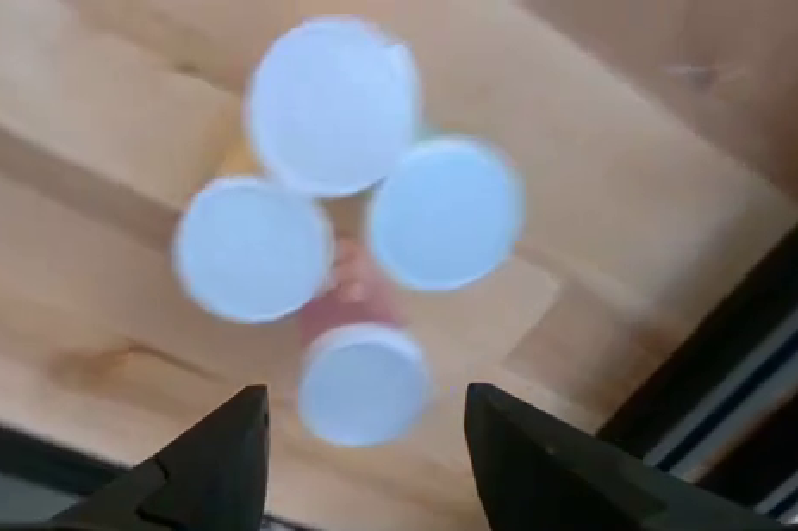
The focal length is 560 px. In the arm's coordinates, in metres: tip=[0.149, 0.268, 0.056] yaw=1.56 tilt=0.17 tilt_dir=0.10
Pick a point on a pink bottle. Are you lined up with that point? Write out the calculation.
Pink bottle: at (364, 395)
Going straight down, the gripper lands at: (375, 391)
Offset right in the image ≈ -0.002 m
Offset up in the image ≈ -0.001 m
Image right, in the arm's axes = (cos(yaw), sin(yaw)) = (cos(1.56), sin(1.56)) = (0.011, 1.000)
Image up, in the arm's axes = (-sin(yaw), cos(yaw)) = (-1.000, 0.011)
Move = offset right × image right + offset up × image up = -0.002 × (0.011, 1.000) + (-0.001) × (-1.000, 0.011) = (0.001, -0.002) m
Target = tip + move = (0.149, 0.268) + (0.001, -0.002) = (0.150, 0.266) m
Length of the move = √(0.001² + (-0.002)²) = 0.002 m
Lined up (within 0.02 m)? 0.002 < 0.02, so yes
